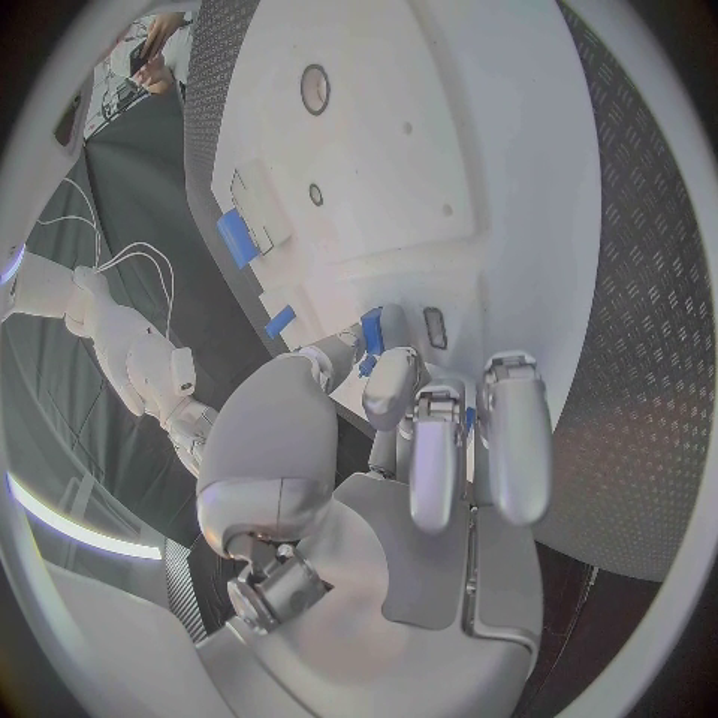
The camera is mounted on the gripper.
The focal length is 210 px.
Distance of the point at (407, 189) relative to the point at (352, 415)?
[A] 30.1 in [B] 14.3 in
B

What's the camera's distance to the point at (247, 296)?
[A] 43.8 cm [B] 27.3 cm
A

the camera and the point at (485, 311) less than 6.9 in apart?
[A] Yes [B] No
A

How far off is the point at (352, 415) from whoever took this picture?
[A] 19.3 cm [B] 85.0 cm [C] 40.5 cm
C

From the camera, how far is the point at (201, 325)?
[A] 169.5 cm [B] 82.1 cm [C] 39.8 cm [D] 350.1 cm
B

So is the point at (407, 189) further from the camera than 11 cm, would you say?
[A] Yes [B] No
B

